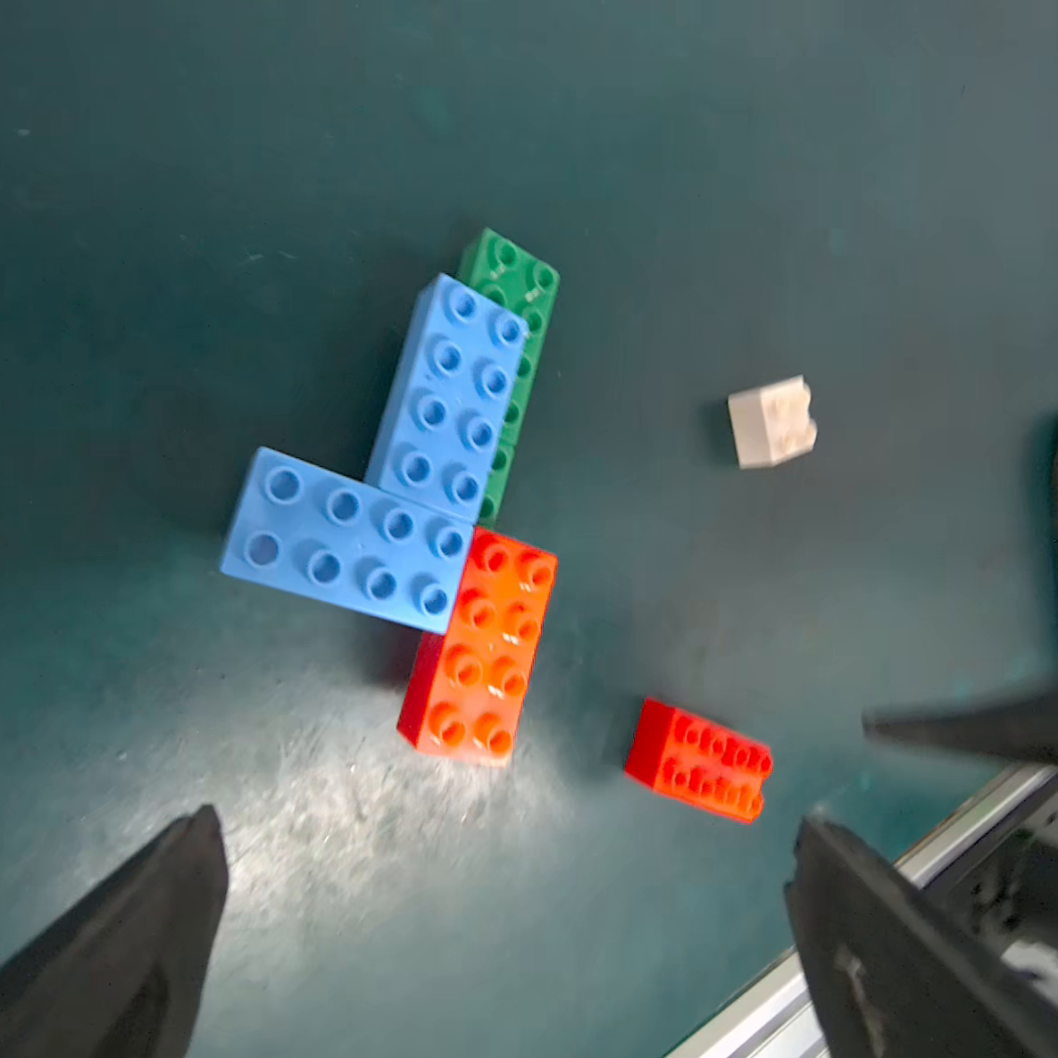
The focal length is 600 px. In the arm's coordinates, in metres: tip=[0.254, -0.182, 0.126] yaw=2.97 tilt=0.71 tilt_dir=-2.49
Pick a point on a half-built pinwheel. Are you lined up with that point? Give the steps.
Half-built pinwheel: pixel (395, 546)
Where the gripper would land, going straight down: (334, 697)
Gap right in the image ≈ 0.006 m
Gap up in the image ≈ 0.046 m
Image right, in the arm's axes = (cos(yaw), sin(yaw)) = (cos(2.97), sin(2.97)) = (-0.985, 0.171)
Image up, in the arm's axes = (-sin(yaw), cos(yaw)) = (-0.171, -0.985)
Move = gap right × image right + gap up × image up = 0.006 × (-0.985, 0.171) + 0.046 × (-0.171, -0.985) = (-0.014, -0.044) m
Target = tip + move = (0.254, -0.182) + (-0.014, -0.044) = (0.240, -0.226) m
Length of the move = √((-0.014)² + (-0.044)²) = 0.046 m
Lined up (within 0.02 m)? 0.046 ≥ 0.02, so no
